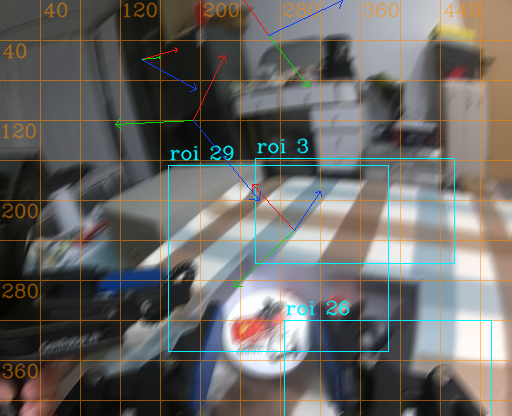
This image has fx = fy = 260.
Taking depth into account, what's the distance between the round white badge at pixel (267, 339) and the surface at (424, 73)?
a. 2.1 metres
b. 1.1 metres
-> a.
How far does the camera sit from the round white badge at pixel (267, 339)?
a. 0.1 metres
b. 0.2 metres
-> a.
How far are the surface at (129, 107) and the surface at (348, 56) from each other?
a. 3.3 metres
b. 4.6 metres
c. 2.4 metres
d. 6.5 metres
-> c.
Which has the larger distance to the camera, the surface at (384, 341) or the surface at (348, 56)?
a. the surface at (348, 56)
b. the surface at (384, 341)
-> a.
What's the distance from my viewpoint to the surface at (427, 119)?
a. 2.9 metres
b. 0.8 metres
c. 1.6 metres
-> c.
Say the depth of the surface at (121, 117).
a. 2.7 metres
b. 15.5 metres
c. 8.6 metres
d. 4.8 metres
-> a.
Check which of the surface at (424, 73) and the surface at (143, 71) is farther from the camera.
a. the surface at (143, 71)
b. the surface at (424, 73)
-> a.
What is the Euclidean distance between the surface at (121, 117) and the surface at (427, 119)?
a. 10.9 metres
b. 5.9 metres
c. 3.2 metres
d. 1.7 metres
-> c.
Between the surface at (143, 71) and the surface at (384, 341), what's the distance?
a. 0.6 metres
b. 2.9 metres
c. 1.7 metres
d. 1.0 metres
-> b.
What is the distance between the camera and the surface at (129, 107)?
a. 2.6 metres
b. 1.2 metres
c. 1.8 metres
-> a.
